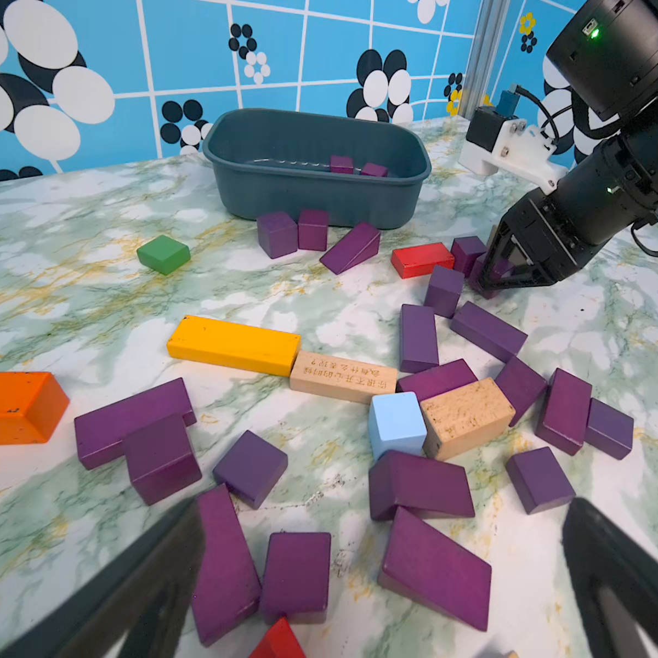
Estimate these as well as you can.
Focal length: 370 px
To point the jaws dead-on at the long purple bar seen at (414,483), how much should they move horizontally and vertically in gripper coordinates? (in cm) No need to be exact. Right: 2 centimetres, down: 9 centimetres
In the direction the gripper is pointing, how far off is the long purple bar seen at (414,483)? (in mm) 87 millimetres
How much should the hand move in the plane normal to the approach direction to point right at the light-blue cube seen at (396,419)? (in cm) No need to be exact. Right: 1 centimetre, down: 7 centimetres
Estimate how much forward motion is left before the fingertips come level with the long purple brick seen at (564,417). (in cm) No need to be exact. 14 centimetres
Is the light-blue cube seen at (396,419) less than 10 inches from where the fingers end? Yes
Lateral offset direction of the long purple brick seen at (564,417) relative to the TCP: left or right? Right
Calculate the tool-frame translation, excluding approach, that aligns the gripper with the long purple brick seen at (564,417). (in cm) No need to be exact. Right: 14 centimetres, down: 10 centimetres
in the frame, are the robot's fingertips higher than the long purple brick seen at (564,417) No
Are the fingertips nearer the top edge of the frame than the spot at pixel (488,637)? Yes
